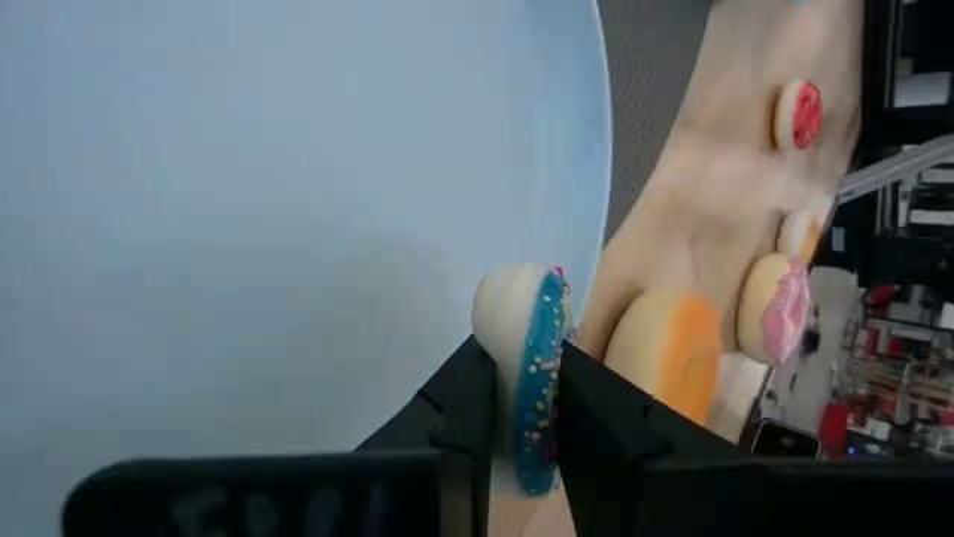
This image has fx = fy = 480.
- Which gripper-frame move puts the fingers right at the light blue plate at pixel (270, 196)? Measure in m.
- 0.054 m left / 0.036 m up / 0.004 m forward
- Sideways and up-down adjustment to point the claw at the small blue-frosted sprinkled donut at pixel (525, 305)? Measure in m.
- 0.002 m left / 0.021 m up
